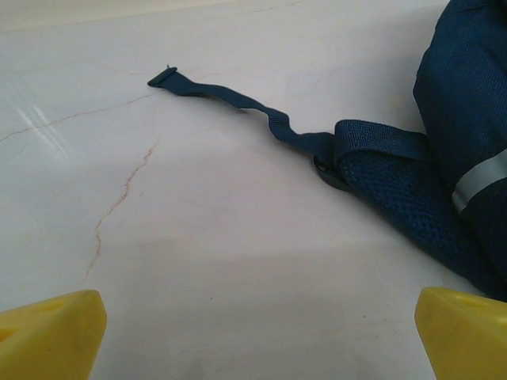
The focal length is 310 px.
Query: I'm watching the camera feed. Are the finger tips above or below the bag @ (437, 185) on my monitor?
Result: below
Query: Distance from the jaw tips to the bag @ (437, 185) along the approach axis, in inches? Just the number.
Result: 2.9
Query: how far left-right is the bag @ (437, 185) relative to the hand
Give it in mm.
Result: right 91
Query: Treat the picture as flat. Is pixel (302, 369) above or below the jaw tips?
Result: below
